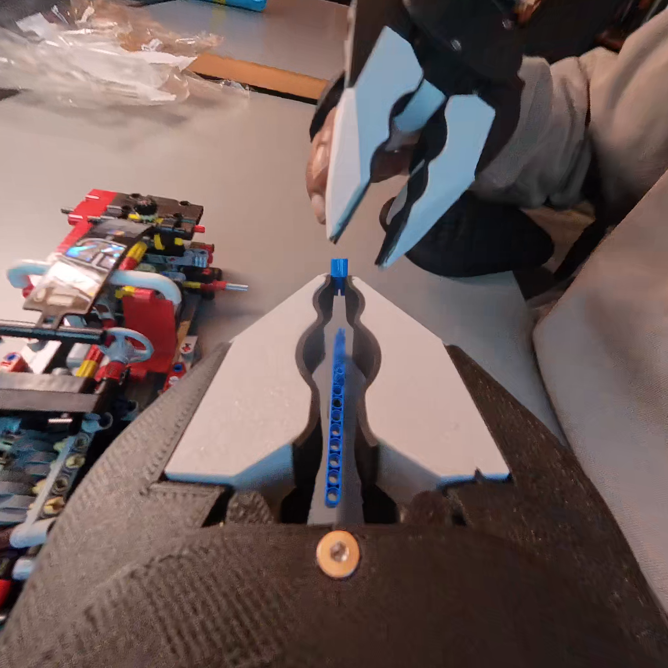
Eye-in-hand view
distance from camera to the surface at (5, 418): 15 cm
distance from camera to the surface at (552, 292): 35 cm
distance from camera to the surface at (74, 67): 35 cm
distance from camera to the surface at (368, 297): 12 cm
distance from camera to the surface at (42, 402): 14 cm
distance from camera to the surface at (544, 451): 7 cm
